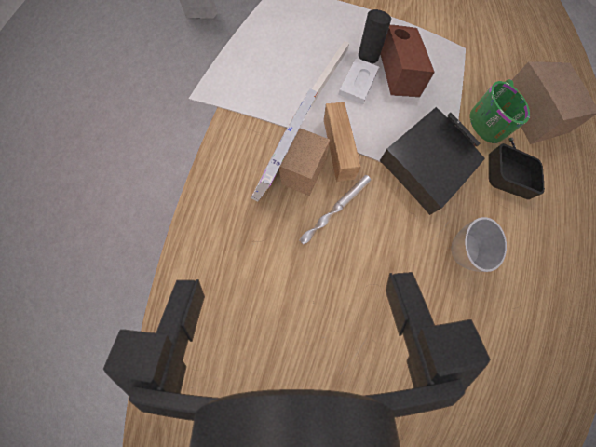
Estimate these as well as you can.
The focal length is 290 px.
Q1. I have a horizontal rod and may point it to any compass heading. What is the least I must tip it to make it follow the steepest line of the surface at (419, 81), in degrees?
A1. About 90°.

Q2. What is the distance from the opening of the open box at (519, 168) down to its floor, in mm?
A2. About 27 mm.

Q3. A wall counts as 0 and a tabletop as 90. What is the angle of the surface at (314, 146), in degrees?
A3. About 90°.

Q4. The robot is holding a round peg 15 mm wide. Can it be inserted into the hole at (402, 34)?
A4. Yes.

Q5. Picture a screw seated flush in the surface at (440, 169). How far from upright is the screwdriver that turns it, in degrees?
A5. About 0°.

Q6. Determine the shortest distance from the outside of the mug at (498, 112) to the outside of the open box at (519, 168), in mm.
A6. About 14 mm.

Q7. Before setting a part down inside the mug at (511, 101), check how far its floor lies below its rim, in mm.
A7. About 64 mm.

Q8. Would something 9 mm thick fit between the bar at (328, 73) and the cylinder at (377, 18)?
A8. Yes.

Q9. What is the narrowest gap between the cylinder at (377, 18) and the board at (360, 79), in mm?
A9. About 9 mm.

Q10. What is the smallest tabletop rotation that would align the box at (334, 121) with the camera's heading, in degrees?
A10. About 7°.

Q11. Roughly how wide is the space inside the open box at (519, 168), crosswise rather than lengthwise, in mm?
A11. About 52 mm.

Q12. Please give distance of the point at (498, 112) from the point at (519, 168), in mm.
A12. About 109 mm.

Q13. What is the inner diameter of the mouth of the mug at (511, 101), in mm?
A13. About 64 mm.

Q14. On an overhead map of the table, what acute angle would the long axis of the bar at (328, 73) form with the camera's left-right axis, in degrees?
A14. About 63°.

